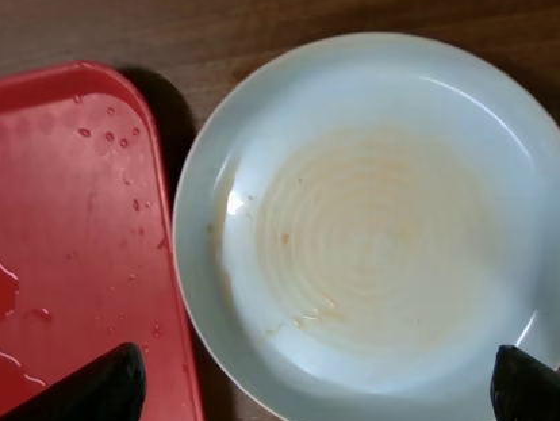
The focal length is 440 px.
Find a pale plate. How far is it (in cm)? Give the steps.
Position in the image: (386, 221)
Edges: (229, 373), (537, 103)
Span in pixels = √((537 - 229)² + (373 - 103)²) = 410 px
Real span ≈ 18.5 cm
Distance = focal length · real span / span in pixels = 440 · 18.5 / 410 = 19.9 cm
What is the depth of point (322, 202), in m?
0.217
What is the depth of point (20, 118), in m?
0.259
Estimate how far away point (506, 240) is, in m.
0.199
